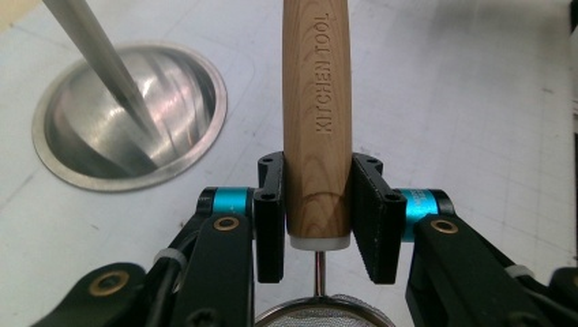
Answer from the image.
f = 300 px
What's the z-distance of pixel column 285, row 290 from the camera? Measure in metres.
Estimated at 0.186 m.

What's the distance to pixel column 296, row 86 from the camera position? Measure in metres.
That's 0.088 m.

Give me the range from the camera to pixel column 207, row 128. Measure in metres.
Around 0.233 m.

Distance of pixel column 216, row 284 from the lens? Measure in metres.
Roughly 0.053 m from the viewpoint.

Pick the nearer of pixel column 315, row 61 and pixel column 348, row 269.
Pixel column 315, row 61 is nearer.

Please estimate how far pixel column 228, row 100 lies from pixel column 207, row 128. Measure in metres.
Roughly 0.034 m.

